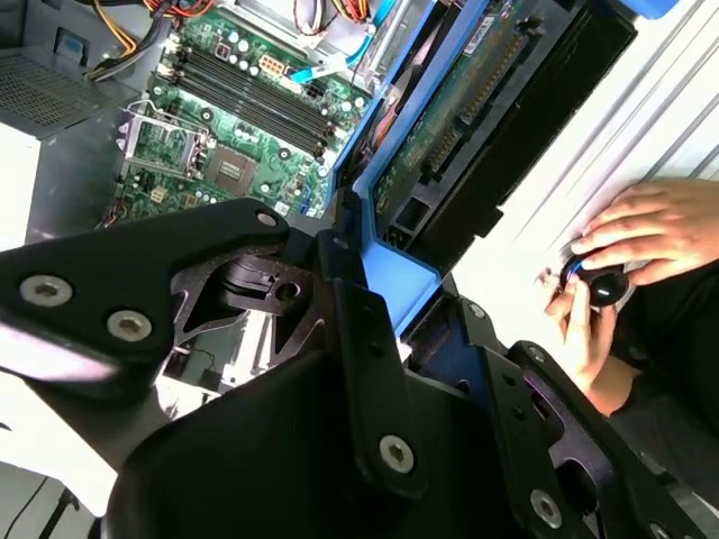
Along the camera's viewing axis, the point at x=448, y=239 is 5.3 in out.
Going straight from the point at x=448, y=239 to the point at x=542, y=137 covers 1.5 in.
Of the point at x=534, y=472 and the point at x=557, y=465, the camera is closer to the point at x=534, y=472.
